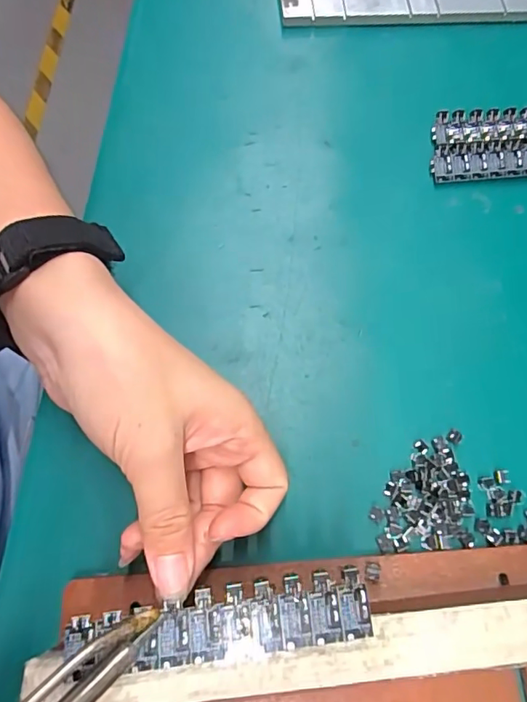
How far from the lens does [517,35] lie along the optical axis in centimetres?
32.3

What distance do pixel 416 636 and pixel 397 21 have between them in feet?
1.194

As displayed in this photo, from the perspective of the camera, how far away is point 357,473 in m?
0.244

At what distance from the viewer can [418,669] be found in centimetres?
18.9

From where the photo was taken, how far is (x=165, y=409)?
18.6 cm

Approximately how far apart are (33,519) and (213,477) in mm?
93

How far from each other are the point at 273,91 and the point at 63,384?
0.750 feet

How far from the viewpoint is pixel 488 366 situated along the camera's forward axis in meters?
0.260

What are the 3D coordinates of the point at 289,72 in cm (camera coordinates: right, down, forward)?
(1.7, -18.5, 31.4)

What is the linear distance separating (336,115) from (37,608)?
0.308 metres

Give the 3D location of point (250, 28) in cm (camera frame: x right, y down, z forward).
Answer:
(-0.9, -22.0, 32.2)

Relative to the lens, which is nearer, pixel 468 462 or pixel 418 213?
pixel 468 462

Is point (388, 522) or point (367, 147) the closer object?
point (388, 522)

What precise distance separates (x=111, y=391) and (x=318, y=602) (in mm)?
109

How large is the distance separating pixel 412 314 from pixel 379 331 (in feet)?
0.071

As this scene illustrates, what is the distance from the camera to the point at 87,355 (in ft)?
0.600

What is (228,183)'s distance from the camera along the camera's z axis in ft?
0.953

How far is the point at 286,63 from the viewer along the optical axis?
0.315 m

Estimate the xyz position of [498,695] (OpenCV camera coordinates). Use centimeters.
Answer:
(9.7, 14.1, 21.6)

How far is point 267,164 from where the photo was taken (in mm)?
294

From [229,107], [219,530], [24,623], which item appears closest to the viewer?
[219,530]

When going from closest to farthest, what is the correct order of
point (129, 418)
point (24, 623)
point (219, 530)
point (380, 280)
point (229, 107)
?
point (129, 418) → point (219, 530) → point (24, 623) → point (380, 280) → point (229, 107)
